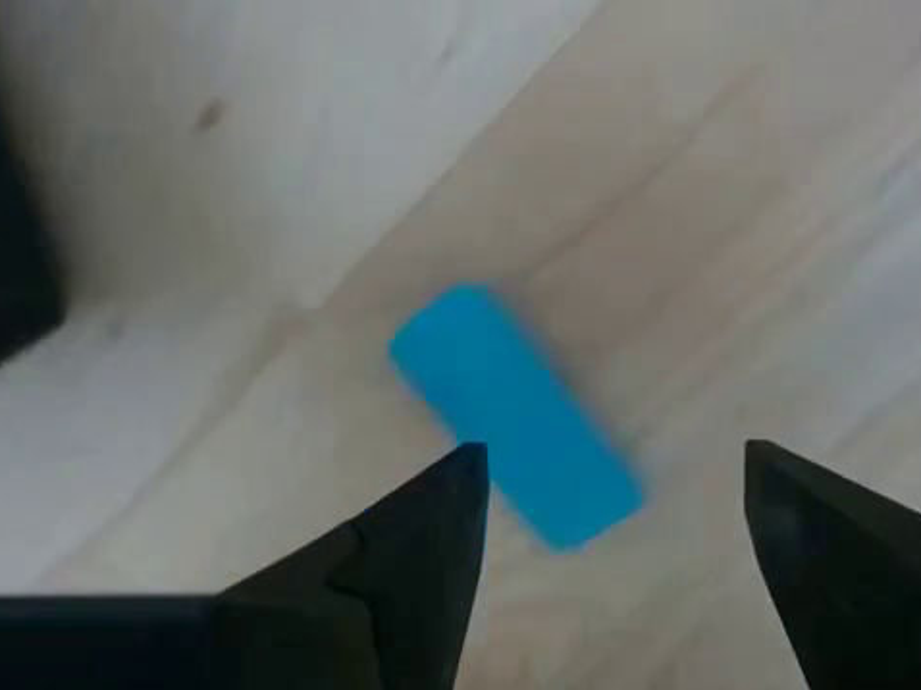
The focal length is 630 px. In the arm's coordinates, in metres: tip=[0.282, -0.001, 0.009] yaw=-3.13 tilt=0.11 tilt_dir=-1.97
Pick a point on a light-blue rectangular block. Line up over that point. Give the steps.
Light-blue rectangular block: at (509, 417)
Going straight down, the gripper lands at: (609, 453)
Error right in the image ≈ -0.018 m
Error up in the image ≈ 0.007 m
Image right, in the arm's axes = (cos(yaw), sin(yaw)) = (cos(-3.13), sin(-3.13)) = (-1.000, -0.012)
Image up, in the arm's axes = (-sin(yaw), cos(yaw)) = (0.012, -1.000)
Move = error right × image right + error up × image up = -0.018 × (-1.000, -0.012) + 0.007 × (0.012, -1.000) = (0.018, -0.007) m
Goal = tip + move = (0.282, -0.001) + (0.018, -0.007) = (0.300, -0.008) m
Length of the move = √(0.018² + (-0.007)²) = 0.019 m
Lined up before the move (within 0.02 m)? 0.019 < 0.02, so yes
